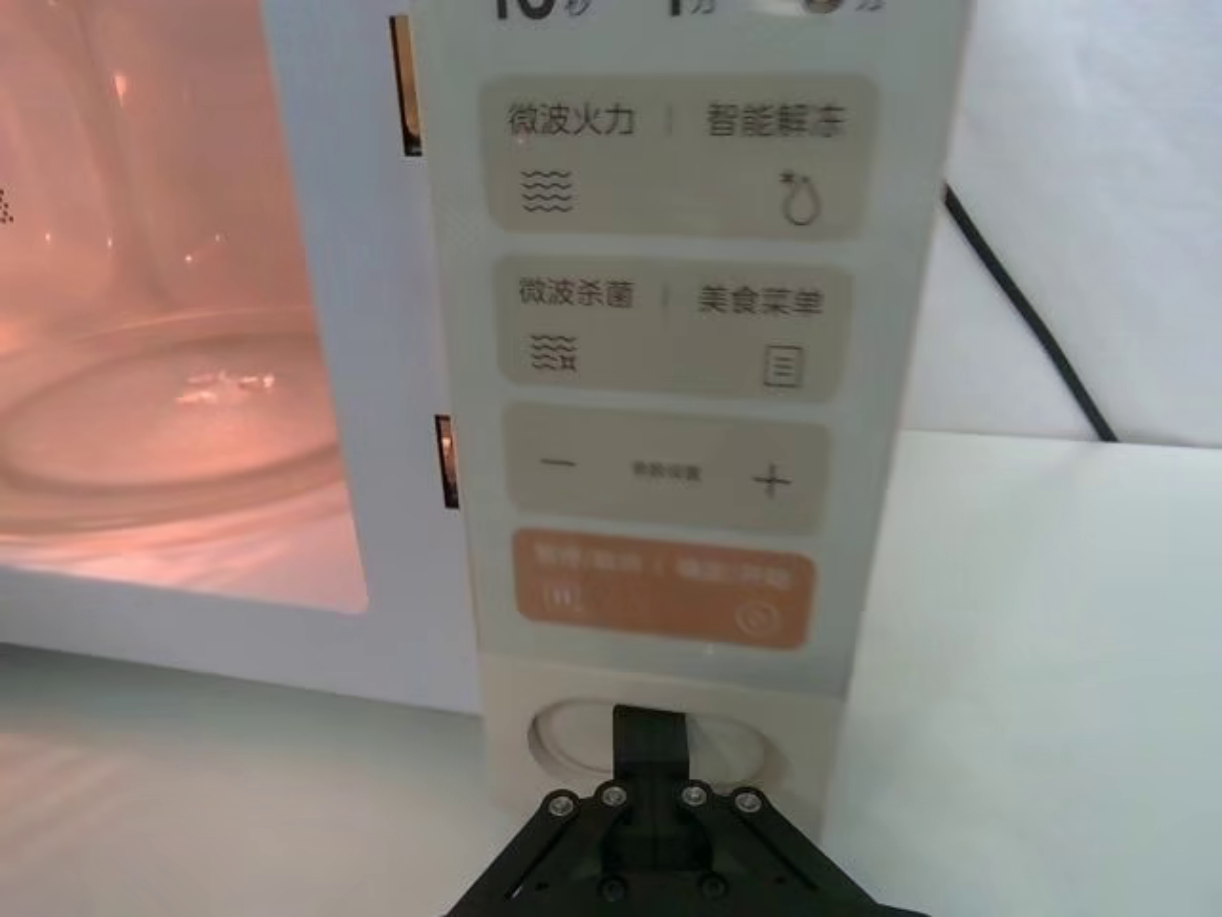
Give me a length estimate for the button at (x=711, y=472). Around 59 mm, longest side.
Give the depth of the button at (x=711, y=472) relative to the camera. Somewhere near 137 mm.
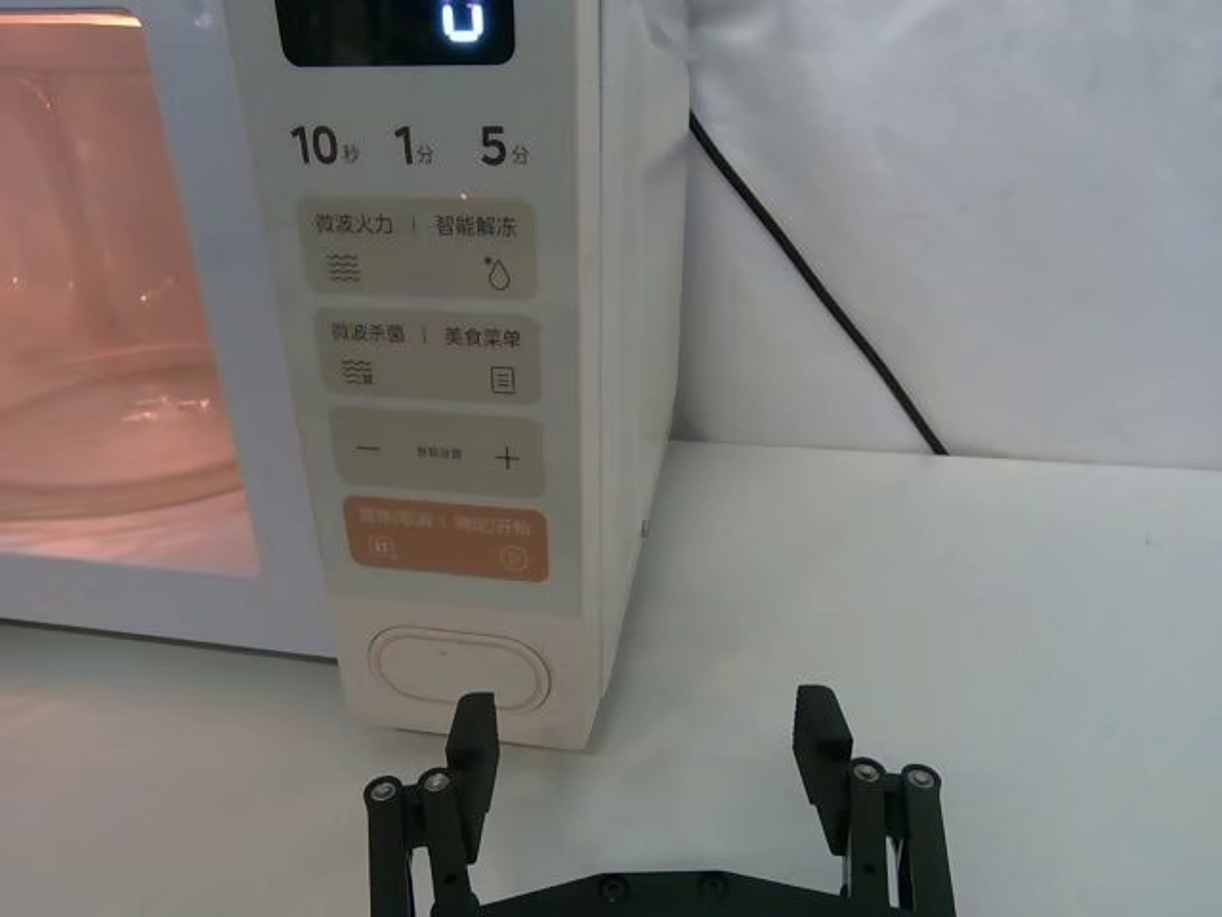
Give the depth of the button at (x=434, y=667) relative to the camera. Somewhere near 231 mm.
